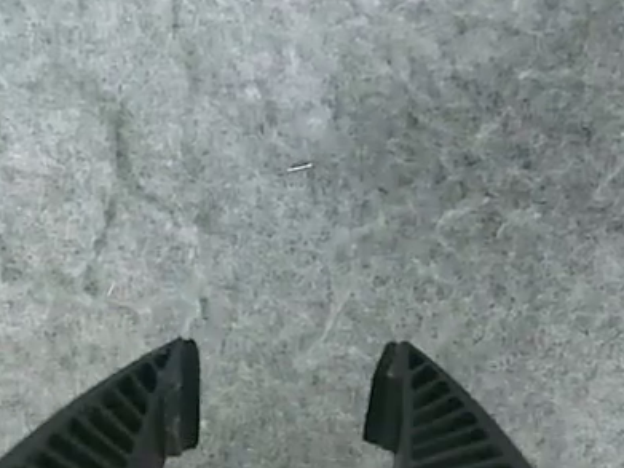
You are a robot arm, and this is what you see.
the spot at 348,91 distance from lens (millimeters) = 208
depth reading for the spot at 150,305 (millimeters) = 211
the spot at 249,13 distance to camera (millimeters) = 201
Distance (the spot at 249,13, the spot at 522,363) (millimeters) = 131
